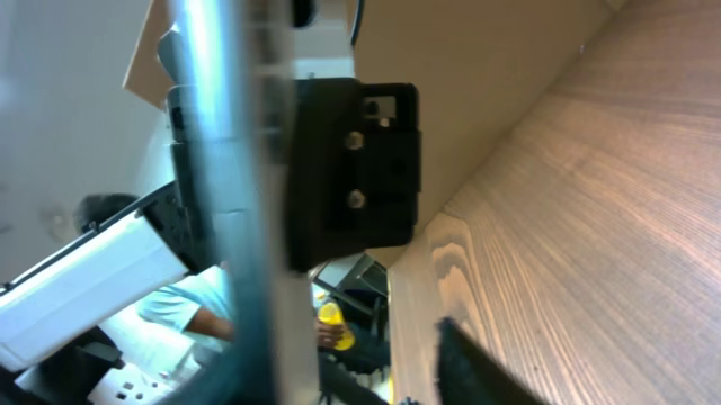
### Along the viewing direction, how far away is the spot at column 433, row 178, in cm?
78.2

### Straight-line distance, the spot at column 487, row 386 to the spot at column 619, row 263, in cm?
38.8

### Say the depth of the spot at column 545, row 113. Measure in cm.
65.5

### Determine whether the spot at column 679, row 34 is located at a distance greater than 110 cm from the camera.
no

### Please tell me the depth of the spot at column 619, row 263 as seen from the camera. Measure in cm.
36.3

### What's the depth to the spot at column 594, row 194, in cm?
44.6

